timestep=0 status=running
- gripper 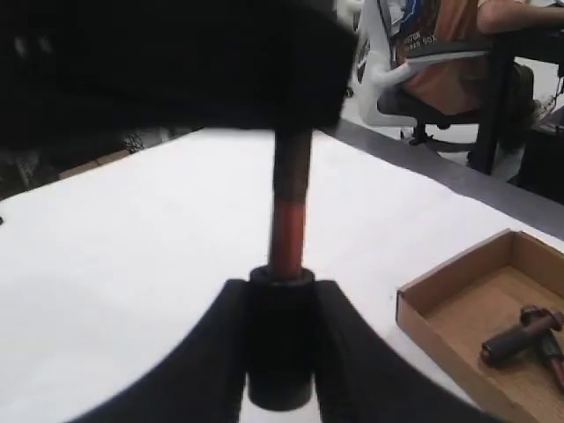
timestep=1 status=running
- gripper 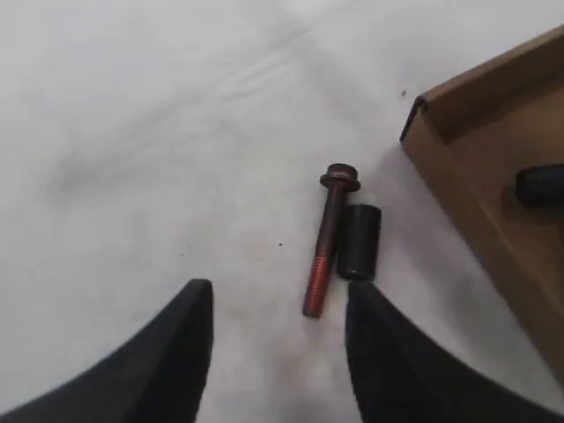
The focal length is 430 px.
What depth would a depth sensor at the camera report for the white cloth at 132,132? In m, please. I'd say 0.247 m.
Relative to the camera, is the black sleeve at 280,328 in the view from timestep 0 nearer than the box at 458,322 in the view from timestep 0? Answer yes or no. Yes
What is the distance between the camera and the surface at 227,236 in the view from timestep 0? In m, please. Estimated at 0.524 m.
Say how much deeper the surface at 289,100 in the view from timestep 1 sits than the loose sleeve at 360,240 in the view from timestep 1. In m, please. By about 0.050 m.
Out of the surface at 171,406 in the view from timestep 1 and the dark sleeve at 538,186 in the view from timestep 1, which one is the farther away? The dark sleeve at 538,186 in the view from timestep 1 sits farther back.
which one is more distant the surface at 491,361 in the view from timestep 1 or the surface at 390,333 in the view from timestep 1 That's the surface at 491,361 in the view from timestep 1.
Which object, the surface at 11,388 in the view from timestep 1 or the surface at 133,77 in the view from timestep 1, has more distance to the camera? The surface at 133,77 in the view from timestep 1, by depth.
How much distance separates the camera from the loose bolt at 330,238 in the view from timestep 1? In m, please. It's roughly 0.203 m from the lens.
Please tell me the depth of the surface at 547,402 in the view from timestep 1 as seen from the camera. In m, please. It's 0.181 m away.
